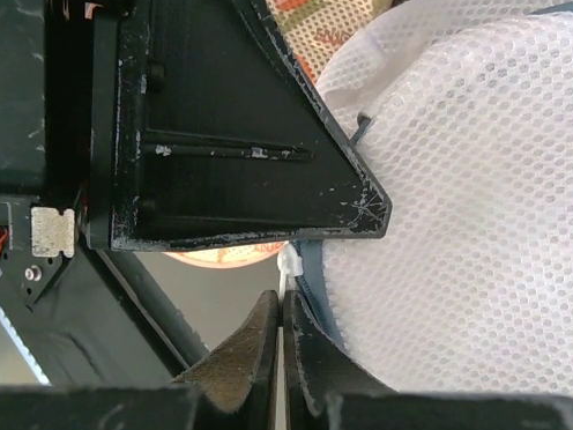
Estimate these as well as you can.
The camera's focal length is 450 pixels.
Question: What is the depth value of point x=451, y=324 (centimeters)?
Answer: 15.1 centimeters

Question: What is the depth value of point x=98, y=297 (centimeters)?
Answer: 36.7 centimeters

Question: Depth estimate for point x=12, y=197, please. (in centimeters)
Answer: 7.7 centimeters

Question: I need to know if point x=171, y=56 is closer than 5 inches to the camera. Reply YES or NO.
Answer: YES

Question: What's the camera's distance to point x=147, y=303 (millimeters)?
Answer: 363 millimeters

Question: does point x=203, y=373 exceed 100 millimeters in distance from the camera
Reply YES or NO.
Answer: NO

